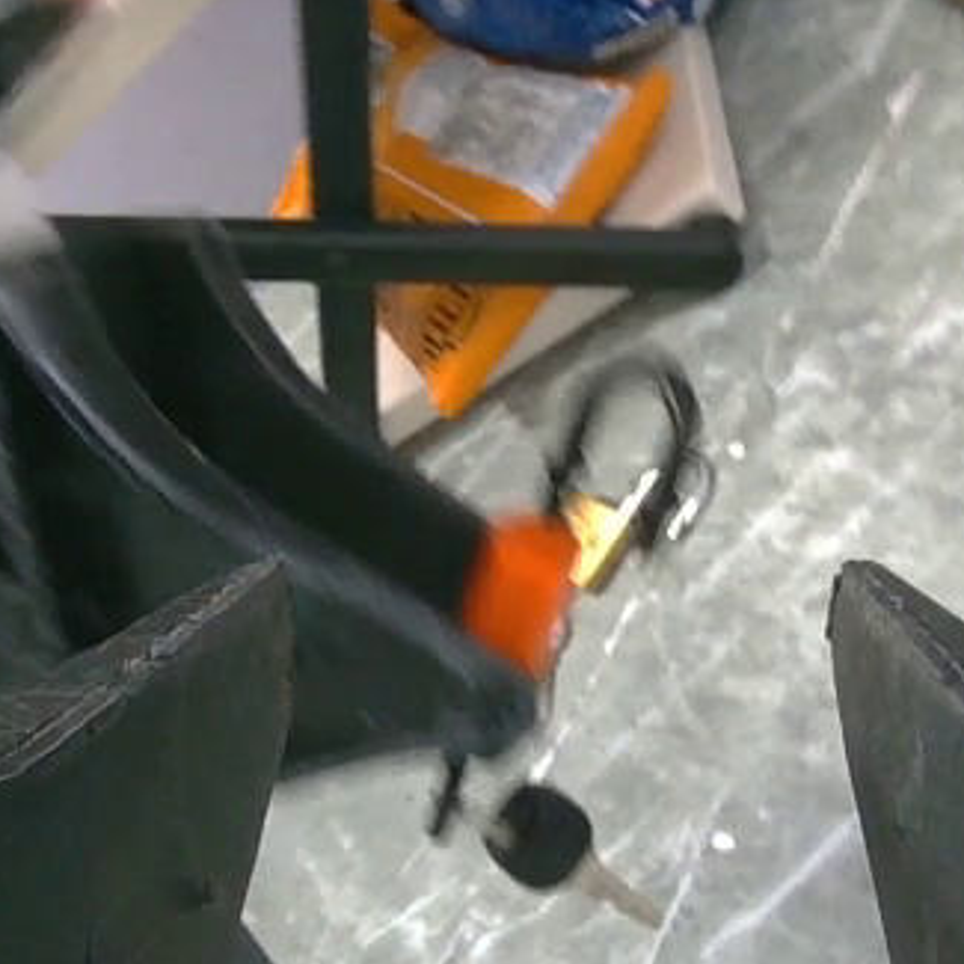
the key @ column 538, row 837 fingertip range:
13 centimetres
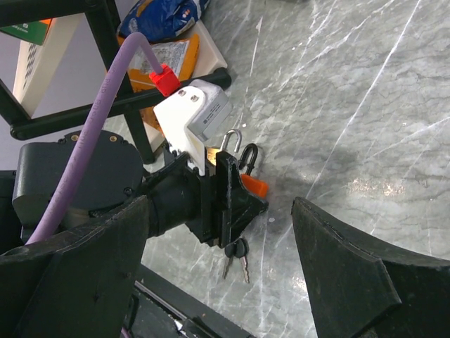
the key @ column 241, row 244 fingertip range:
22 centimetres
